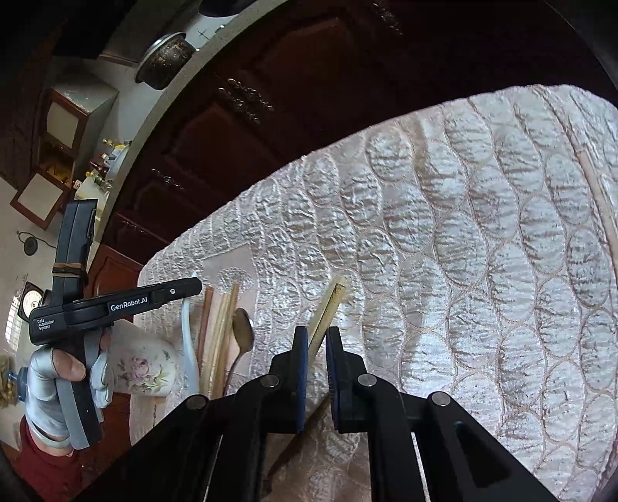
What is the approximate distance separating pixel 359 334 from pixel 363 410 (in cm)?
8.5

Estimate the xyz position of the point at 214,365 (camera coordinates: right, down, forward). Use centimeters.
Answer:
(-10.7, 10.0, 23.3)

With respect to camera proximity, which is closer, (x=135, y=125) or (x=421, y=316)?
(x=421, y=316)

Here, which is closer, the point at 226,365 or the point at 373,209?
the point at 373,209

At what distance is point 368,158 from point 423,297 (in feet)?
0.330

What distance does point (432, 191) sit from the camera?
128mm

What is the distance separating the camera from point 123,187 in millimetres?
684

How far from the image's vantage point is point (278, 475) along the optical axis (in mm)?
135

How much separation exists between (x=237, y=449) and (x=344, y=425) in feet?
0.119

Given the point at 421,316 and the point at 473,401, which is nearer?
the point at 473,401

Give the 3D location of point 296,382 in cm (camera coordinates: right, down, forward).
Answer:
(-0.6, 4.0, 8.1)

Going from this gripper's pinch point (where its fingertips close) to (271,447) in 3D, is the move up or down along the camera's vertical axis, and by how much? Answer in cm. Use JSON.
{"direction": "down", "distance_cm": 10.1}

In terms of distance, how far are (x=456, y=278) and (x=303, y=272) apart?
0.382 ft

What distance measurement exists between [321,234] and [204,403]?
143 mm

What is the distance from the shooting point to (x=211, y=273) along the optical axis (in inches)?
10.97

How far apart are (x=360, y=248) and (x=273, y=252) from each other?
0.082m

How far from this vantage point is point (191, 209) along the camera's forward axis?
85.1cm

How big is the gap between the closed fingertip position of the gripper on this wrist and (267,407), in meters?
0.060

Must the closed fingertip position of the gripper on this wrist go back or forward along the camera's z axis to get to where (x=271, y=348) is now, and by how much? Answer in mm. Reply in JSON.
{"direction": "forward", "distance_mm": 63}

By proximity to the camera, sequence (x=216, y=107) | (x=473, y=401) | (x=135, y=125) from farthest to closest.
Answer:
(x=135, y=125), (x=216, y=107), (x=473, y=401)

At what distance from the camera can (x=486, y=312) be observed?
106 mm

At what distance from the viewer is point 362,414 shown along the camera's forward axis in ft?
0.228

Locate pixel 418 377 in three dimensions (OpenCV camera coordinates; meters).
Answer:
(0.062, 0.059, 0.118)

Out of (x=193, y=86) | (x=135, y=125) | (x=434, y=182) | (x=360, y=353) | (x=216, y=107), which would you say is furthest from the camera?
(x=135, y=125)

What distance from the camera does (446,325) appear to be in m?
0.120

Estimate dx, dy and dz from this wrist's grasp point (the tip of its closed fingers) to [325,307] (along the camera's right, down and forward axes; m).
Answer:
(0.009, -0.013, 0.038)

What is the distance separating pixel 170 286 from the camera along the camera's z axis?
18.2cm
